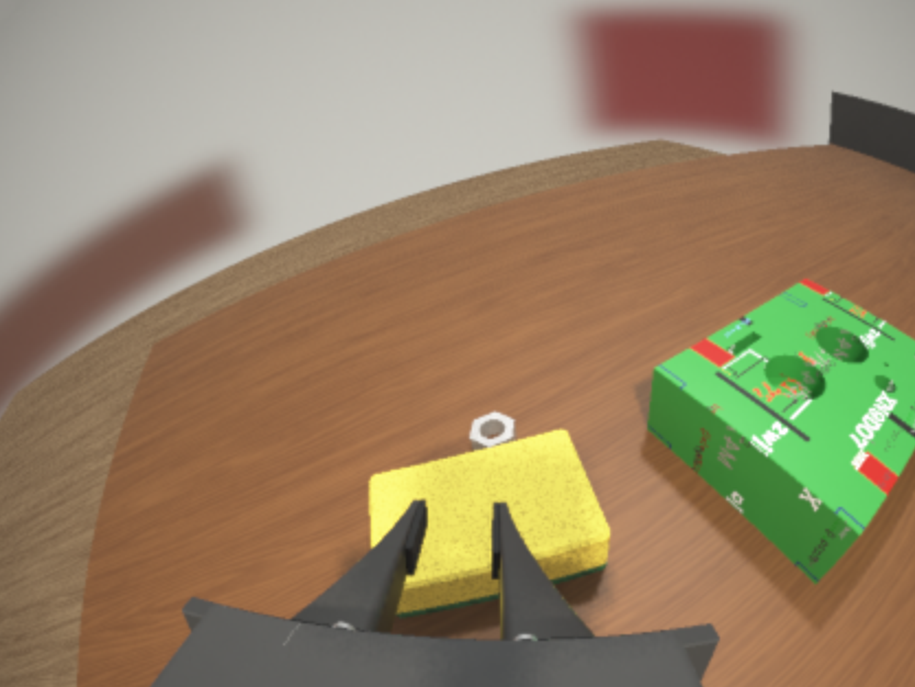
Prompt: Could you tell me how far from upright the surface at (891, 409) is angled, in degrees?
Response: 90°.

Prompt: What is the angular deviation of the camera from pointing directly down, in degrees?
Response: 57°.

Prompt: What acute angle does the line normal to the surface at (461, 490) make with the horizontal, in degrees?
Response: 90°.

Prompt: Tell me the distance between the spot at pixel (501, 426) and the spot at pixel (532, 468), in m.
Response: 0.067 metres.

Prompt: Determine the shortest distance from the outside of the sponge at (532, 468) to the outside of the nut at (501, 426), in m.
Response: 0.019 metres.

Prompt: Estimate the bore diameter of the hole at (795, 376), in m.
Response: 0.039 metres.

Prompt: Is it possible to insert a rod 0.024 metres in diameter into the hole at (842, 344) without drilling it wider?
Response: Yep.

